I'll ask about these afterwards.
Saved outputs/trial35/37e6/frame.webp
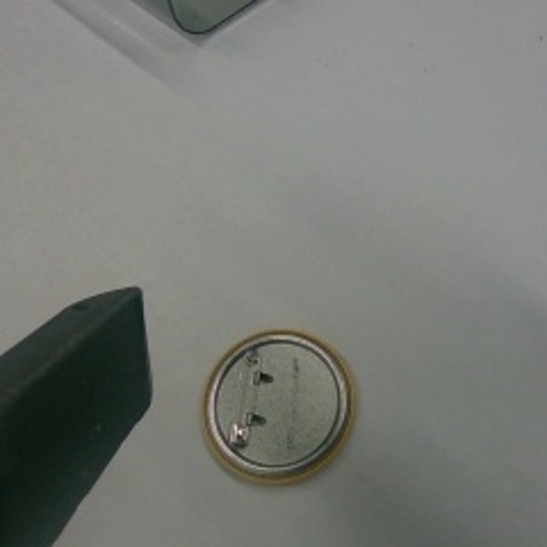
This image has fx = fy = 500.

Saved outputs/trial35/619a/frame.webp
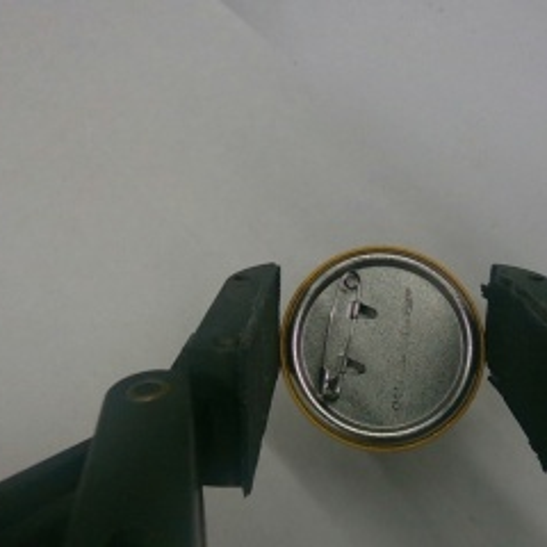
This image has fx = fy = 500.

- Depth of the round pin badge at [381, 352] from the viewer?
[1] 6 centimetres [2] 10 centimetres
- 2
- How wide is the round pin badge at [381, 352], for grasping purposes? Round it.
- 4 centimetres
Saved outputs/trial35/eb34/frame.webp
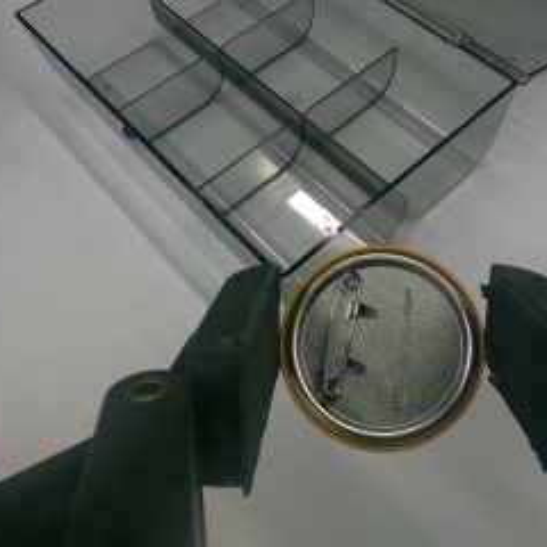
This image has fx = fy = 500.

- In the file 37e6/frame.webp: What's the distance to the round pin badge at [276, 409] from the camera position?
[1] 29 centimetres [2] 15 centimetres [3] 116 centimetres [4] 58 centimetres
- 2
